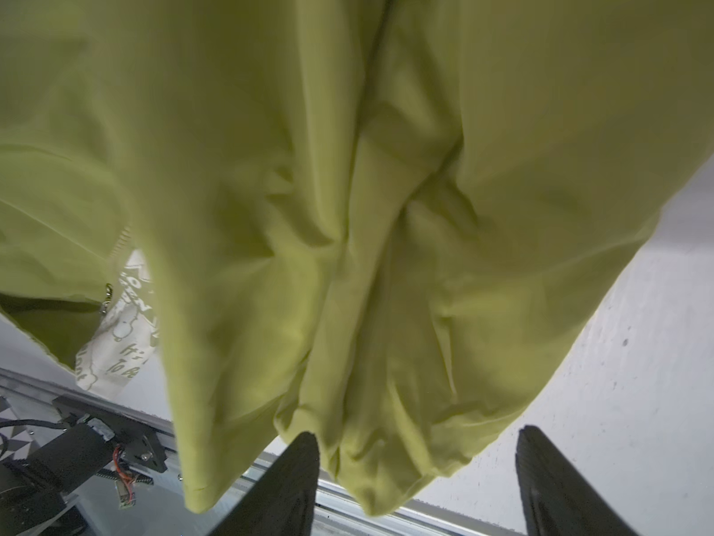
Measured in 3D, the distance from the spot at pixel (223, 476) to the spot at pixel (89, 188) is 17.1 centimeters.
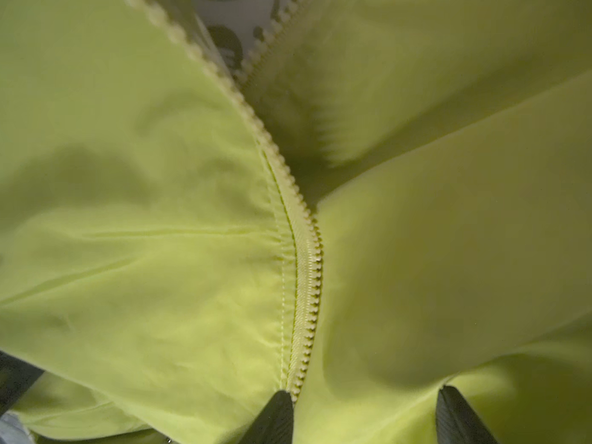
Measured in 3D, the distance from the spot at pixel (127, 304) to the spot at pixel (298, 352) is 8.1 centimeters.
